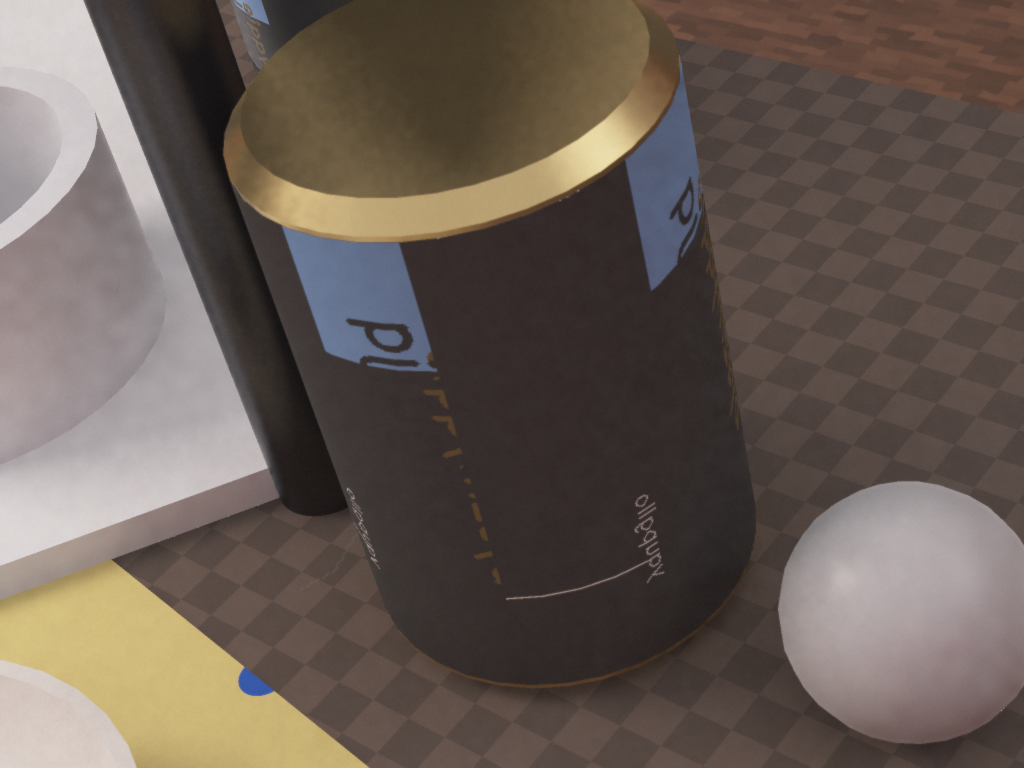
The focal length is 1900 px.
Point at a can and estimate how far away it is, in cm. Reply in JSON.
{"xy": [506, 323], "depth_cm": 28.5}
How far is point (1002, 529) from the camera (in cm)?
30.3
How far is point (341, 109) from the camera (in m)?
0.297
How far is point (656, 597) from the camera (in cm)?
33.0
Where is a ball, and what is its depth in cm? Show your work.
Position in the image: (907, 612)
Edge pixels: (901, 482), (901, 742)
Span in the image = 742 - 482 = 260 px
True span ≈ 4.2 cm
Distance from the camera = focal length · true span / span in the image = 1900 · 4.2 / 260 = 30.7 cm
